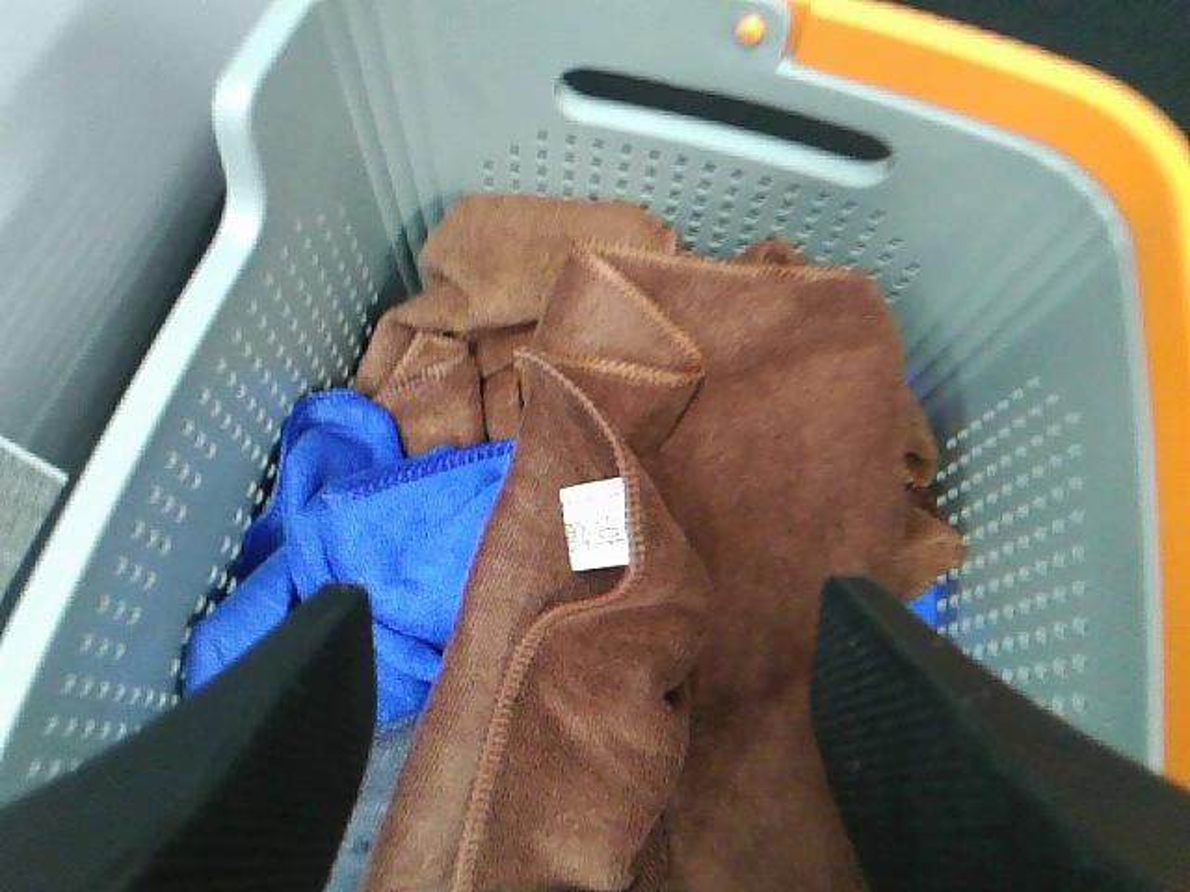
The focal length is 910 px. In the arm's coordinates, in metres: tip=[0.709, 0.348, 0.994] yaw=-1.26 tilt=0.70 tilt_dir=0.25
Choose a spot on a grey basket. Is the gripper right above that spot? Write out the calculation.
Grey basket: pixel (1042, 393)
Going straight down, the gripper lands at: (545, 692)
Error right in the picture ≈ 0.155 m
Error up in the picture ≈ 0.093 m
Picture right, in the arm's axes = (cos(yaw), sin(yaw)) = (cos(-1.26), sin(-1.26)) = (0.306, -0.952)
Picture up, in the arm's axes = (-sin(yaw), cos(yaw)) = (0.952, 0.306)
Move = error right × picture right + error up × picture up = 0.155 × (0.306, -0.952) + 0.093 × (0.952, 0.306) = (0.136, -0.119) m
New position = tip + move = (0.709, 0.348) + (0.136, -0.119) = (0.845, 0.229) m
Length of the move = √(0.136² + (-0.119)²) = 0.181 m
Lined up (within 0.02 m)? 0.181 ≥ 0.02, so no
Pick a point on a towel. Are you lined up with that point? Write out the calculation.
Towel: pixel (744, 446)
Going straight down, the gripper lands at: (545, 692)
Error right in the picture ≈ 0.071 m
Error up in the picture ≈ 0.086 m
Picture right, in the arm's axes = (cos(yaw), sin(yaw)) = (cos(-1.26), sin(-1.26)) = (0.306, -0.952)
Picture up, in the arm's axes = (-sin(yaw), cos(yaw)) = (0.952, 0.306)
Move = error right × picture right + error up × picture up = 0.071 × (0.306, -0.952) + 0.086 × (0.952, 0.306) = (0.104, -0.041) m
New position = tip + move = (0.709, 0.348) + (0.104, -0.041) = (0.813, 0.307) m
Length of the move = √(0.104² + (-0.041)²) = 0.112 m
Lined up (within 0.02 m)? 0.112 ≥ 0.02, so no
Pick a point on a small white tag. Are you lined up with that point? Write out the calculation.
Small white tag: pixel (595, 524)
Going straight down, the gripper lands at: (545, 692)
Error right in the picture ≈ 0.013 m
Error up in the picture ≈ 0.047 m
Picture right, in the arm's axes = (cos(yaw), sin(yaw)) = (cos(-1.26), sin(-1.26)) = (0.306, -0.952)
Picture up, in the arm's axes = (-sin(yaw), cos(yaw)) = (0.952, 0.306)
Move = error right × picture right + error up × picture up = 0.013 × (0.306, -0.952) + 0.047 × (0.952, 0.306) = (0.049, 0.002) m
New position = tip + move = (0.709, 0.348) + (0.049, 0.002) = (0.758, 0.350) m
Length of the move = √(0.049² + 0.002²) = 0.049 m
Lined up (within 0.02 m)? 0.049 ≥ 0.02, so no
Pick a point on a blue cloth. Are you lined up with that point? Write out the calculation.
Blue cloth: pixel (354, 521)
Going straight down, the gripper lands at: (545, 692)
Error right in the picture ≈ -0.065 m
Error up in the picture ≈ 0.053 m
Picture right, in the arm's axes = (cos(yaw), sin(yaw)) = (cos(-1.26), sin(-1.26)) = (0.306, -0.952)
Picture up, in the arm's axes = (-sin(yaw), cos(yaw)) = (0.952, 0.306)
Move = error right × picture right + error up × picture up = -0.065 × (0.306, -0.952) + 0.053 × (0.952, 0.306) = (0.031, 0.078) m
New position = tip + move = (0.709, 0.348) + (0.031, 0.078) = (0.740, 0.426) m
Length of the move = √(0.031² + 0.078²) = 0.084 m
Lined up (within 0.02 m)? 0.084 ≥ 0.02, so no
